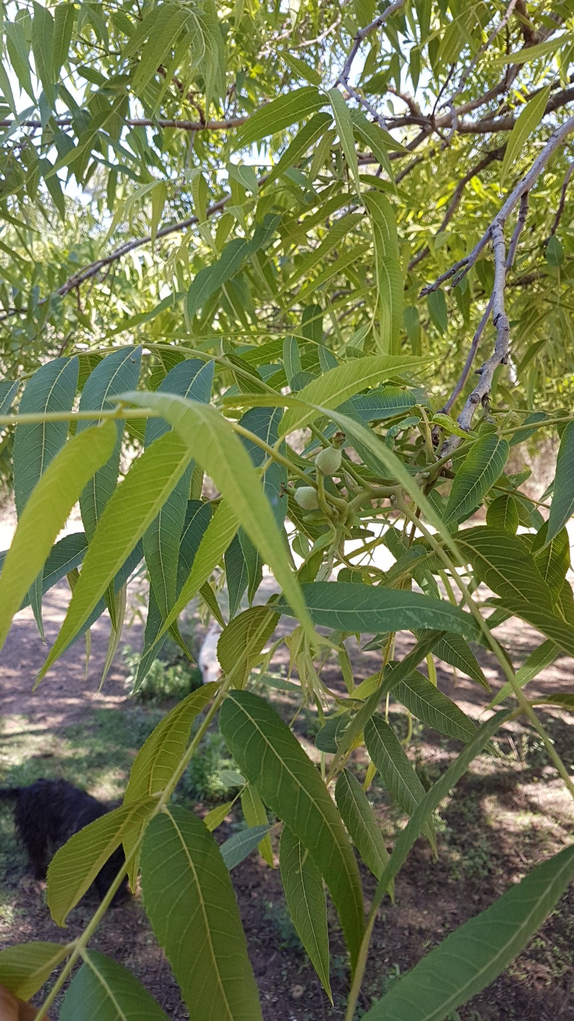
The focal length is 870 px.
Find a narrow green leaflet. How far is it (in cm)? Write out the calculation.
Location: (295, 797)
Edges: (234, 691), (354, 963)
Apparent span = sqrt((354 - 234)^2 + (963 - 691)^2) = 297 px
Real span: about 9.0 cm
Distance = focal length * real span / apparent span = 870 * 9.0 / 297 = 26.4 cm
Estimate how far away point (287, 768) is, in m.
0.267
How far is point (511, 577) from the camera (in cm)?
30.9
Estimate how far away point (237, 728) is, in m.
0.275
